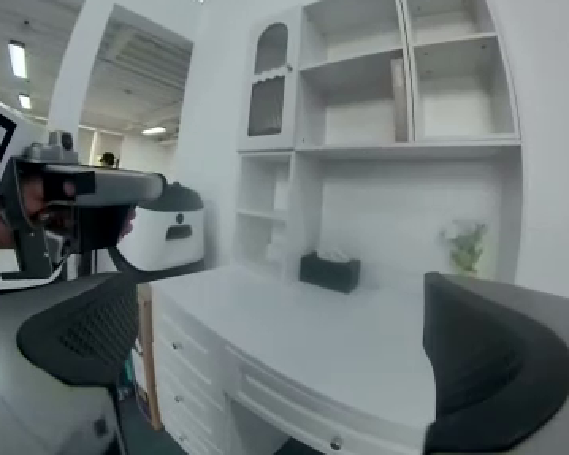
does the camera sit more than 300 cm from the spot at pixel (217, 187)
a. Yes
b. No

b

How far from the camera would you say the spot at pixel (444, 244) is?
a. 134.3 cm
b. 77.5 cm

b

Relative to the camera, is the spot at pixel (89, 73) farther off than the spot at pixel (482, 68)?
a. Yes
b. No

a

What's the z-distance of the spot at pixel (183, 244) from the camera?
a. 31.4 cm
b. 119.0 cm
c. 61.1 cm

b

Less than 300 cm between the lens and the spot at pixel (190, 157)?
a. Yes
b. No

a

Depth to the spot at pixel (164, 206), please.
a. 212.3 cm
b. 107.2 cm

b

